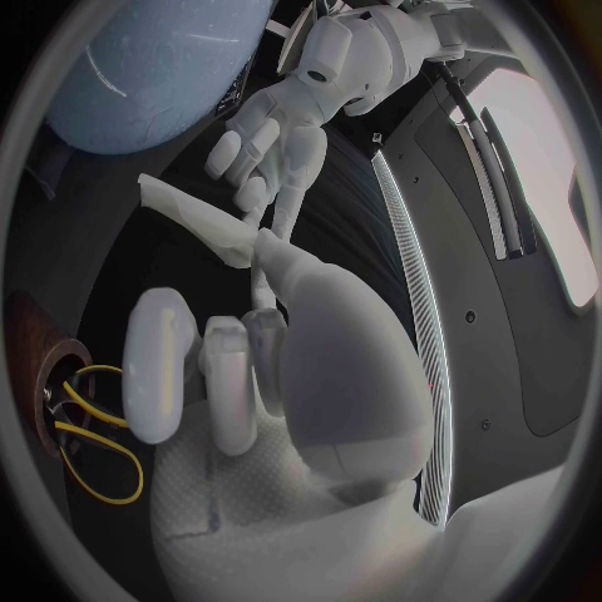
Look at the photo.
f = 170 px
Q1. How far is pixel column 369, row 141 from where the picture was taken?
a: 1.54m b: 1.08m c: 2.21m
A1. c

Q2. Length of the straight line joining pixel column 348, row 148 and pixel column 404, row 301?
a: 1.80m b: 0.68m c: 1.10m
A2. a

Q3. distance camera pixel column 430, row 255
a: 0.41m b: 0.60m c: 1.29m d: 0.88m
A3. c

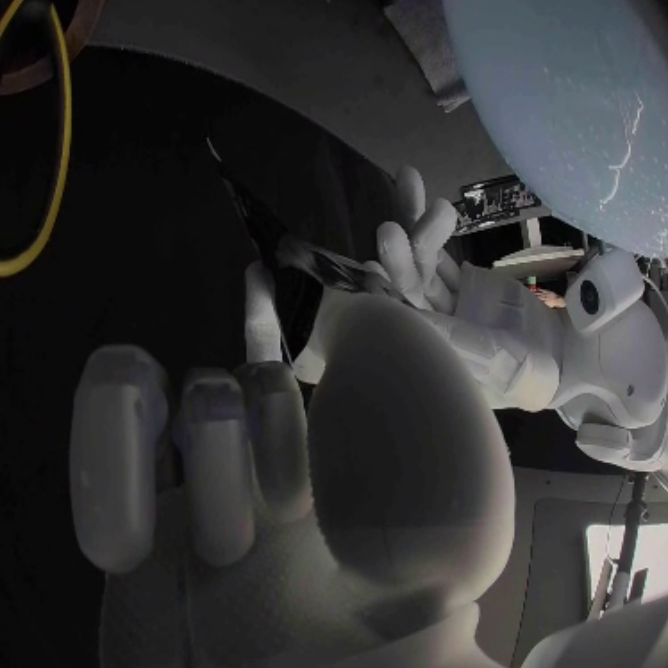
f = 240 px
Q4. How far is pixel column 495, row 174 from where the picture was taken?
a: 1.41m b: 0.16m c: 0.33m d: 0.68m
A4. c

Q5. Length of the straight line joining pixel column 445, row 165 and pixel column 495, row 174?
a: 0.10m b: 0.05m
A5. a

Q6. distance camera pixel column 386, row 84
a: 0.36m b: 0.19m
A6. b

